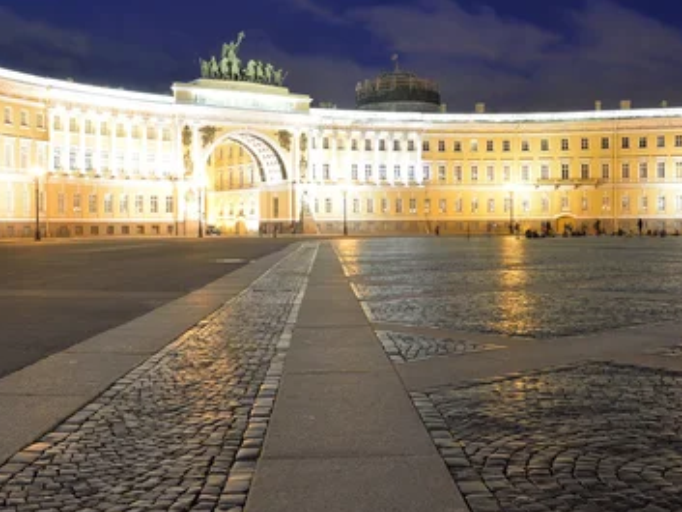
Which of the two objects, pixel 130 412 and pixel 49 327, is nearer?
pixel 130 412

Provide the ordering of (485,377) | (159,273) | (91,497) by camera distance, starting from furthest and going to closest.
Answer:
1. (159,273)
2. (485,377)
3. (91,497)

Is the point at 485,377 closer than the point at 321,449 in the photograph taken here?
No

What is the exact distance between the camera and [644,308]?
14171mm

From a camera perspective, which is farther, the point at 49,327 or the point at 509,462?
the point at 49,327

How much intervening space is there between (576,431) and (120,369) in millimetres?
4411

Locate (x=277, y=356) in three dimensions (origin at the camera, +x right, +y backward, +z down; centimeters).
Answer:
(-69, -923, 108)

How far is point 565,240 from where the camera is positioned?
2772 inches

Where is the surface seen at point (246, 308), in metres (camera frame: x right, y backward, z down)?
(-1.60, -14.38, 0.88)

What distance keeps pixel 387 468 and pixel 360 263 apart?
85.8 feet

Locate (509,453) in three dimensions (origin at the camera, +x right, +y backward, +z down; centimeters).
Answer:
(104, -537, 122)

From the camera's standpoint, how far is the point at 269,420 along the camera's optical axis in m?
6.16

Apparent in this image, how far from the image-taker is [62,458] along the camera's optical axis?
527cm

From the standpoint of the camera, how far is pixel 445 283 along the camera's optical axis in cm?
2077

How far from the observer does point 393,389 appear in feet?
23.6

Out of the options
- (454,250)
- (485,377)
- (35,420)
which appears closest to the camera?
(35,420)

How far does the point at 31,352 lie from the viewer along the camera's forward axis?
31.3ft

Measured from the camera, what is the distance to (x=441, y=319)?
12651 mm

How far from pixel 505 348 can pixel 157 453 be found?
5194 mm

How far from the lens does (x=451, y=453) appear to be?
5342 mm

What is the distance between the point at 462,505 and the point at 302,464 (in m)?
1.10

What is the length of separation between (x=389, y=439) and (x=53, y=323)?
8096 mm

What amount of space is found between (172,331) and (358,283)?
9.94 m
